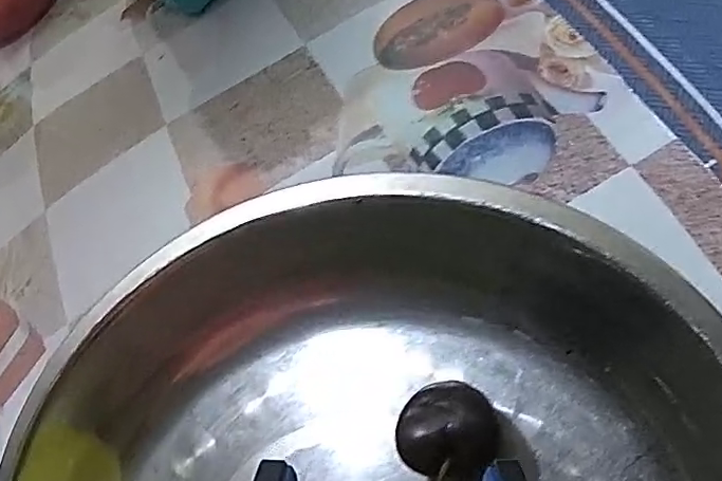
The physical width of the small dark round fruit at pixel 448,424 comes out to 26 mm.
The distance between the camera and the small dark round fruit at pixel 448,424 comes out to 159 mm.
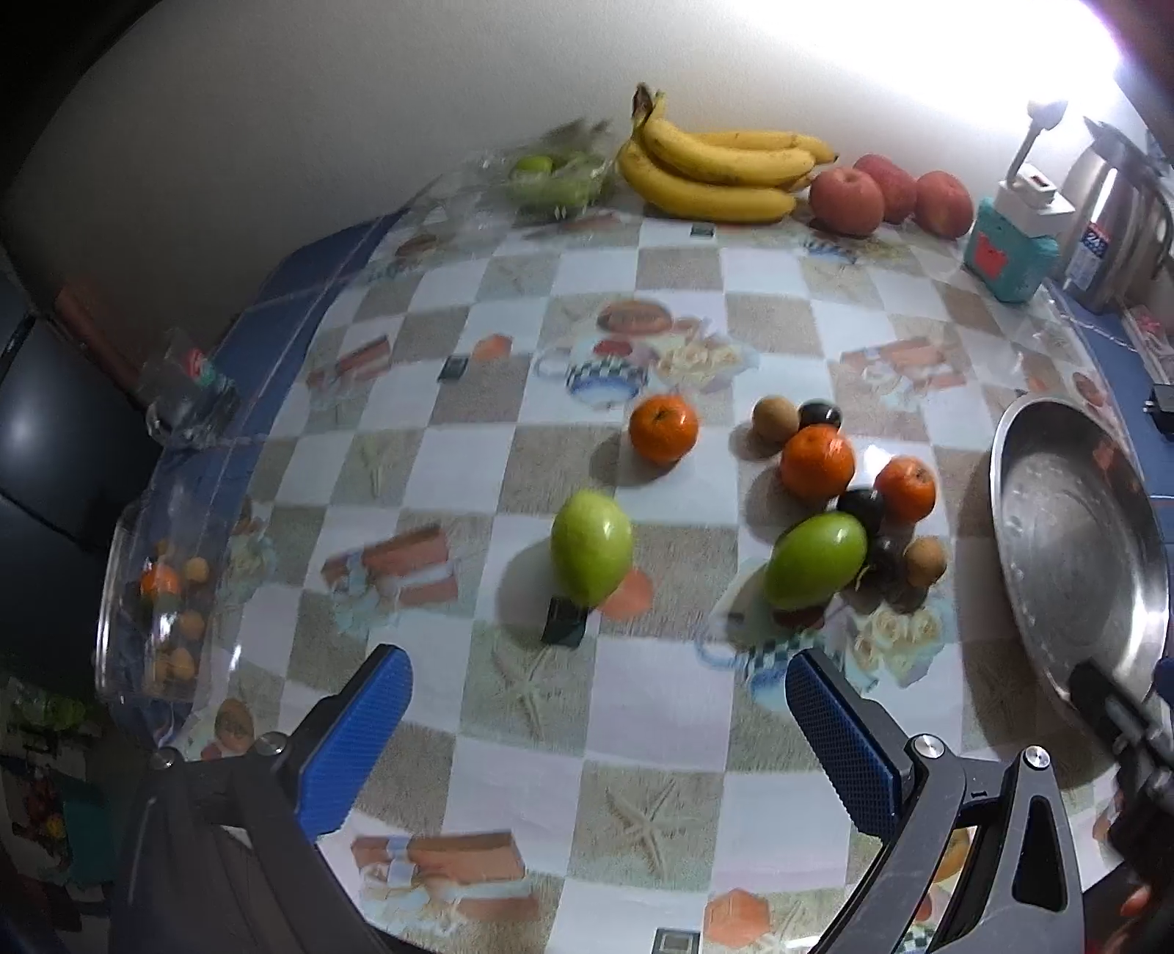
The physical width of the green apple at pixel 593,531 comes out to 36 mm.
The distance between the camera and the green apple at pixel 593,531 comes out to 195 mm.
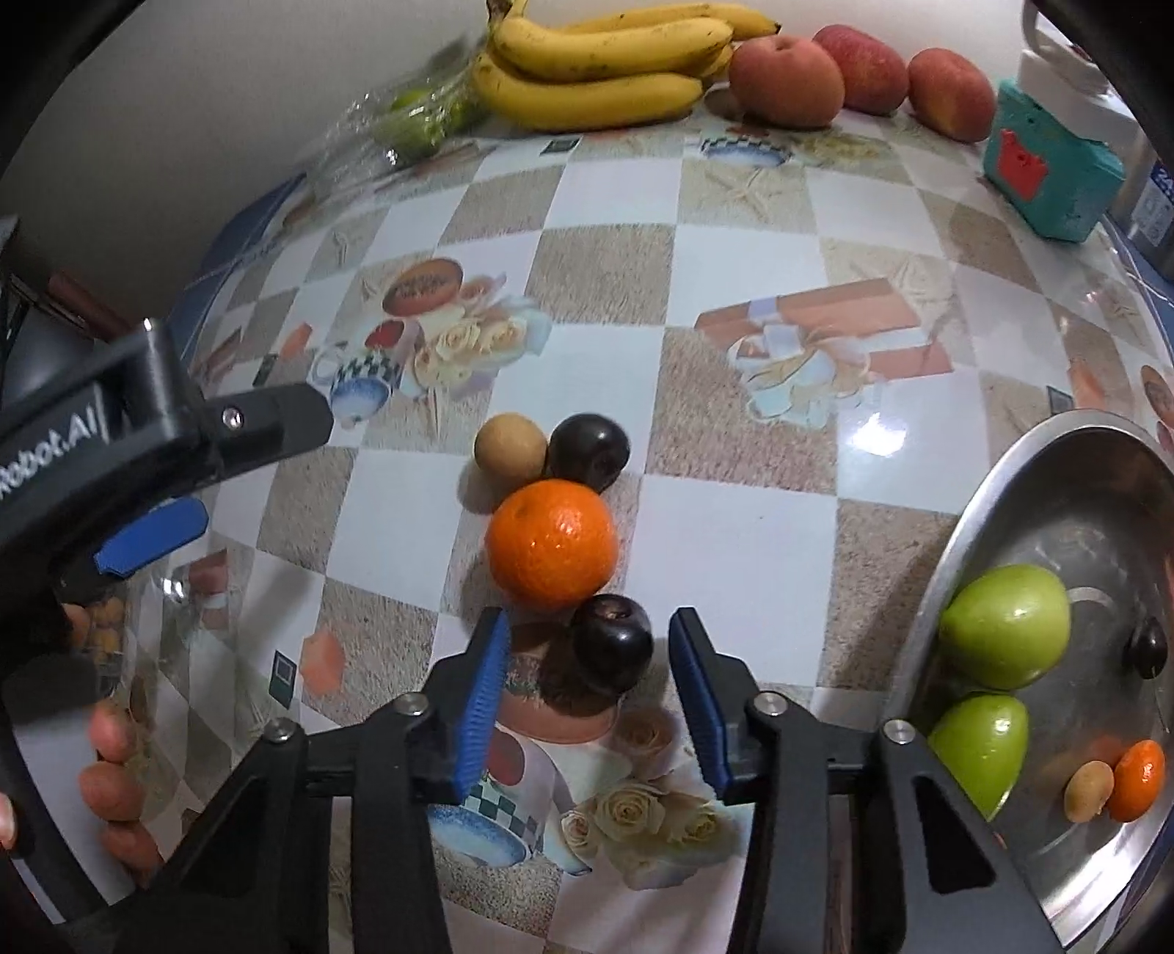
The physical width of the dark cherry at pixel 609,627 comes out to 22 mm.
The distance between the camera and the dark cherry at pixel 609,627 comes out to 118 mm.
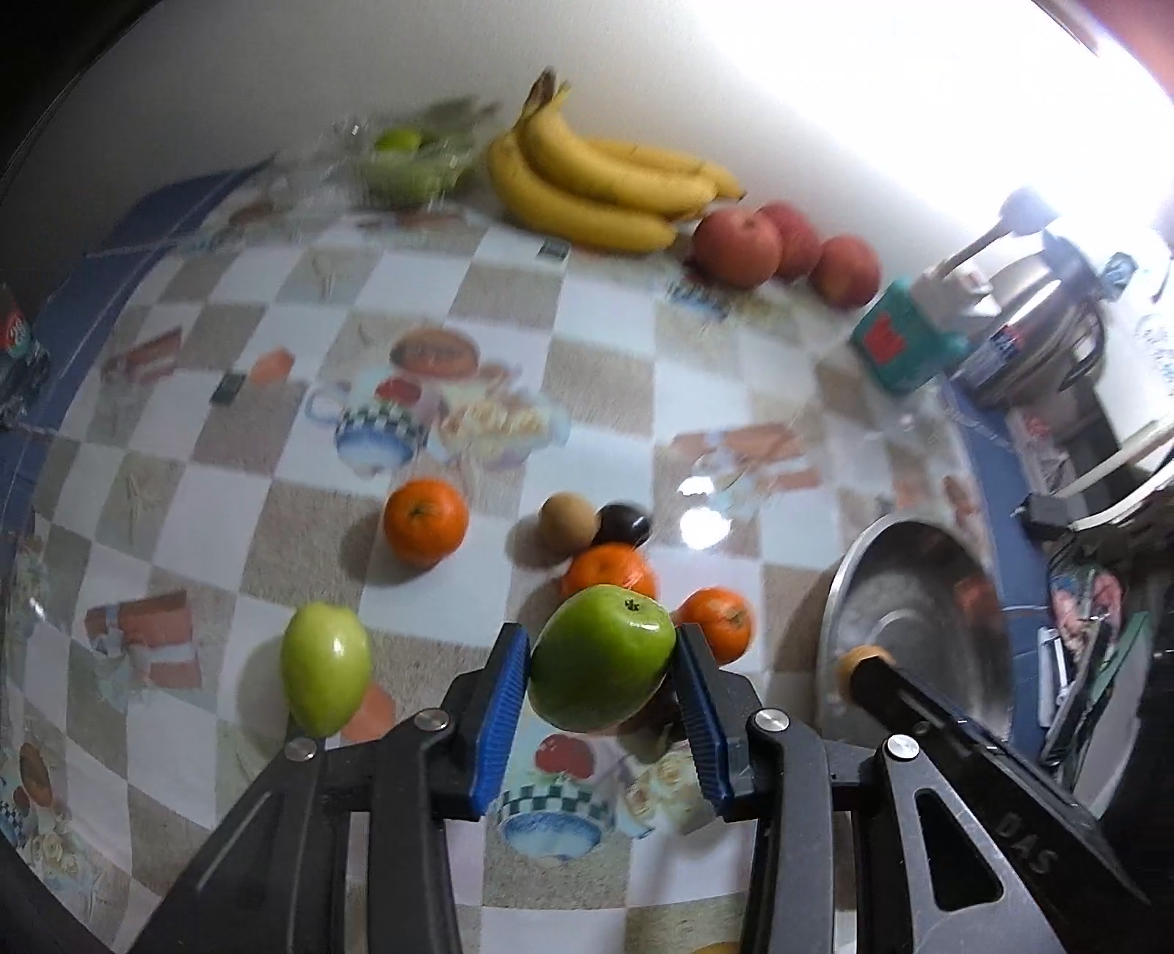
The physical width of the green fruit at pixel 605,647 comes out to 33 mm.
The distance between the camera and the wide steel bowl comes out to 262 mm.
